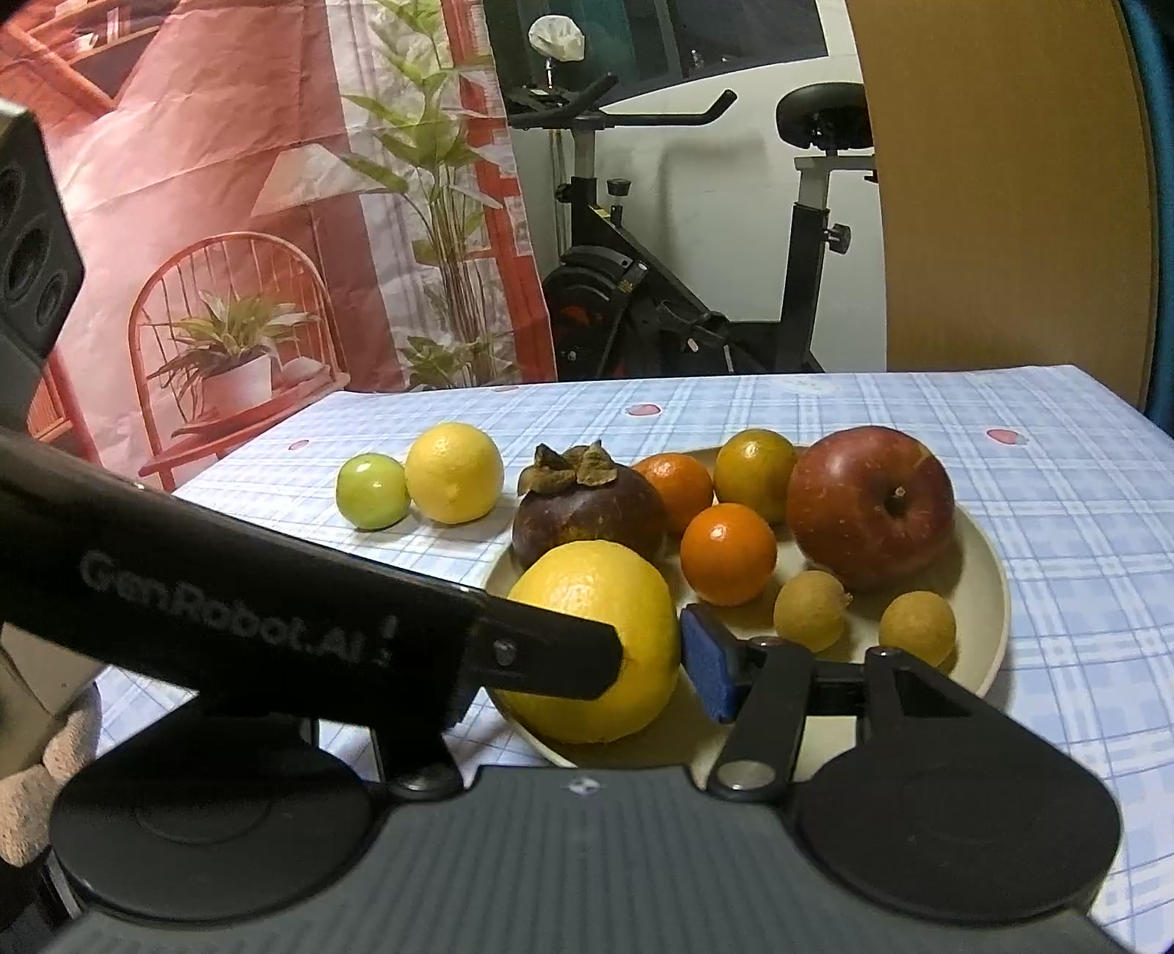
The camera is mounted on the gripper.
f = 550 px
- Give me the width of the small orange near (727,544), please. Report lengths in cm. Reply in plain English.
- Approximately 3.6cm.
- closer to camera: the lemon near (454,472) or the apple near (870,498)? Reply in plain English.
- The apple is the nearer one.
- Can you estimate how wide the lemon near (454,472) actually is in cm? Reply in plain English.
- Maybe 5.4cm.
- how far is it the beige bowl near (682,737) to the small orange near (727,544)
Report lengths in cm. Reply in plain English.
- Straight line: 7.0cm.
- Could you estimate how far the beige bowl near (682,737) is from the camera in cm? Reply in plain English.
- Looks like 15.2cm.
